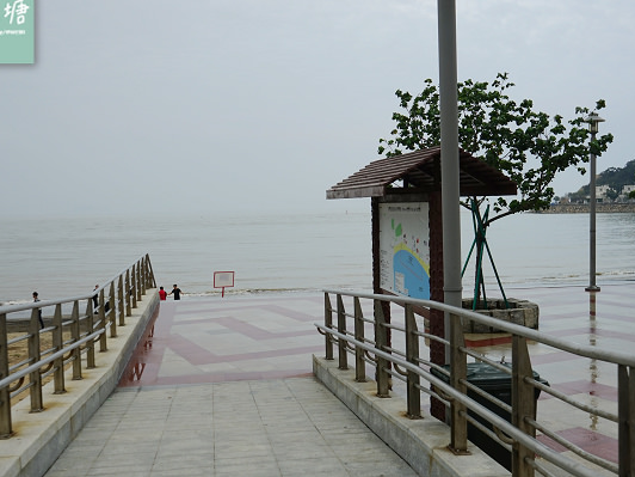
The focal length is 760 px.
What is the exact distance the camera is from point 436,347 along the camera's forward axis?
652 centimetres

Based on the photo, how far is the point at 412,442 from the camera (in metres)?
4.69

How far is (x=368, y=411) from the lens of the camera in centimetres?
594

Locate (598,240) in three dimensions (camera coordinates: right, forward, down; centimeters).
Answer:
(2648, 7103, 23)

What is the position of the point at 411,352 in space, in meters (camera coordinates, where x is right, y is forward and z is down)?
(0.66, 5.30, 0.80)

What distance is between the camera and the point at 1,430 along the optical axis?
469cm

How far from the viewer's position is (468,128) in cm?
1445

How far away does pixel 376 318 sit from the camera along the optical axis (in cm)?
614

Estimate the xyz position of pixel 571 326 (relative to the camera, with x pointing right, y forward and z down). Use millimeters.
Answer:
(4613, 13672, 1607)

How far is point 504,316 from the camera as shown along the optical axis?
41.0ft

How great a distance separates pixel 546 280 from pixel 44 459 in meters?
27.7

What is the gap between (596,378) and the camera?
9.02 meters

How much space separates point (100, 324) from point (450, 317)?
5938 mm

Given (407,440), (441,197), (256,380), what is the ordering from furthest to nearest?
(256,380) > (441,197) > (407,440)

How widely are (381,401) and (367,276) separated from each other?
35.0 metres

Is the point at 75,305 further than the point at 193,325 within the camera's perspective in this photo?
No

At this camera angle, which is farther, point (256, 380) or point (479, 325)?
point (479, 325)

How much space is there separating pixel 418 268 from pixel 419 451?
2.94 m

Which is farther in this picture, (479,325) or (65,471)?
(479,325)

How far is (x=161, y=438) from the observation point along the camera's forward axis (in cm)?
586

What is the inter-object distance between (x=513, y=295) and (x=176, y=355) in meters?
10.8

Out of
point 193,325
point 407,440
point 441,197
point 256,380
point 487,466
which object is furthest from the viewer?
point 193,325

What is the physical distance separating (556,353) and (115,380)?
6.11 metres
